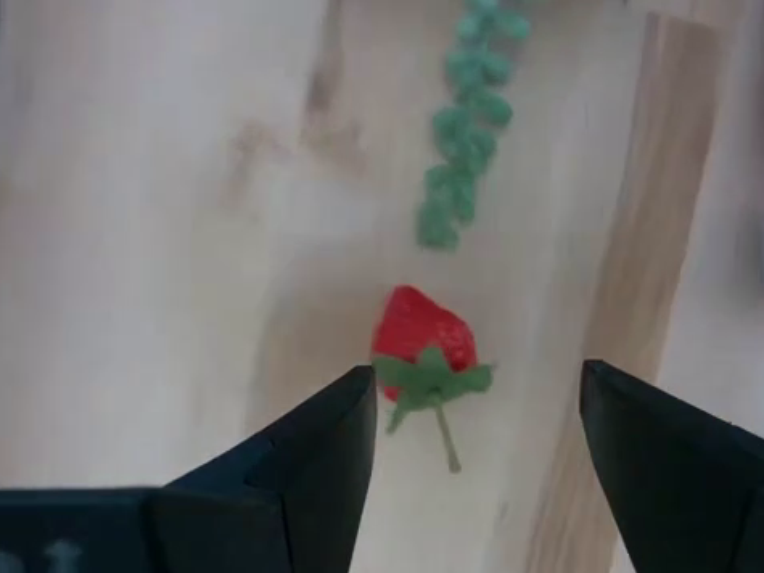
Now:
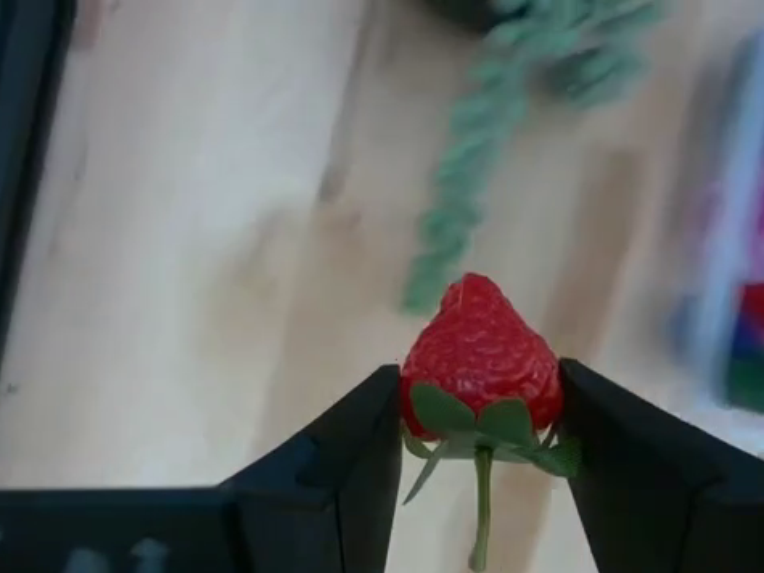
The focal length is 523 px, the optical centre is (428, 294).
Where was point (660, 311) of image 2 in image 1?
[759, 226]
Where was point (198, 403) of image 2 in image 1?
[175, 369]
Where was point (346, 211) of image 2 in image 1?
[341, 120]
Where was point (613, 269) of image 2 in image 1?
[690, 174]
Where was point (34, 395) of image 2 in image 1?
out of view
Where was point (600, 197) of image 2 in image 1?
[665, 81]
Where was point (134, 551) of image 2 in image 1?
on the gripper
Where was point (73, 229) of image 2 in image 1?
[18, 162]
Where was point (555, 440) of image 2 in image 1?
on the gripper
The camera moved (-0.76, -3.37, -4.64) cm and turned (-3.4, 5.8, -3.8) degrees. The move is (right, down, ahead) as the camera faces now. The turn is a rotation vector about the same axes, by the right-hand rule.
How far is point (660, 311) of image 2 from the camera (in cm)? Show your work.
Match in image 1: (759, 226)
Lens distortion: small
With the camera's turn undone = (759, 226) rotated by (3.4, -5.8, 3.8) degrees = (696, 218)
Shift in y = 218 - 311 = -93 px
Pixels from centre = 218 - 294 = -76 px
Depth = (focal length * move down - pixels from centre * move ahead) / shift = (523 * (-3.37) - (-76) * (-4.64)) / (-93) = (-1762.51 - 352.64) / (-93) = -2115.15 / (-93) = 22.7 cm
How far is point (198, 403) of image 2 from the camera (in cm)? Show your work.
Match in image 1: (175, 369)
Lens distortion: small
With the camera's turn undone = (175, 369) rotated by (3.4, -5.8, 3.8) degrees = (104, 321)
Shift in x = 104 - 198 = -94 px
Pixels from centre = 104 - 428 = -324 px
Depth = (focal length * move right - pixels from centre * move ahead) / shift = (523 * (-0.76) - (-324) * (-4.64)) / (-94) = (-397.48 - 1503.36) / (-94) = -1900.84 / (-94) = 20.2 cm
